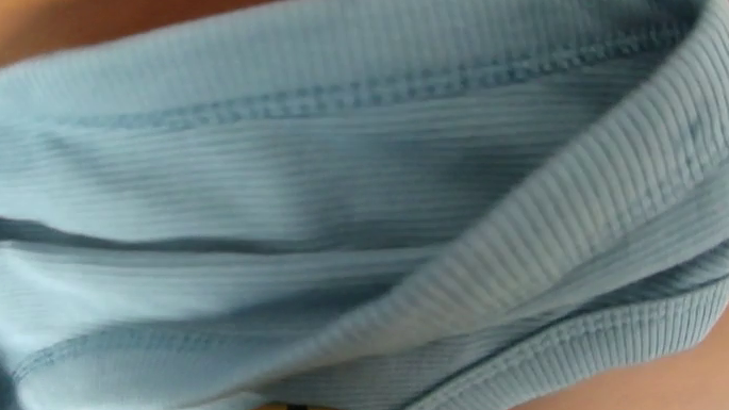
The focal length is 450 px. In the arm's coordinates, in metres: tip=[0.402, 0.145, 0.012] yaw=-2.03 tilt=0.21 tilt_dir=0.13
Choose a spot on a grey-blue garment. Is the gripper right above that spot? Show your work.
Grey-blue garment: at (320, 182)
Where the gripper would land: (321, 404)
Gap right in the image ≈ 0.000 m
Gap up in the image ≈ 0.051 m
Image right, in the arm's axes = (cos(yaw), sin(yaw)) = (cos(-2.03), sin(-2.03)) = (-0.443, -0.896)
Image up, in the arm's axes = (-sin(yaw), cos(yaw)) = (0.896, -0.443)
Move = gap right × image right + gap up × image up = 0.000 × (-0.443, -0.896) + 0.051 × (0.896, -0.443) = (0.046, -0.023) m
Goal = tip + move = (0.402, 0.145) + (0.046, -0.023) = (0.448, 0.122) m
Length of the move = √(0.046² + (-0.023)²) = 0.051 m
Lined up (within 0.02 m)? 0.051 ≥ 0.02, so no
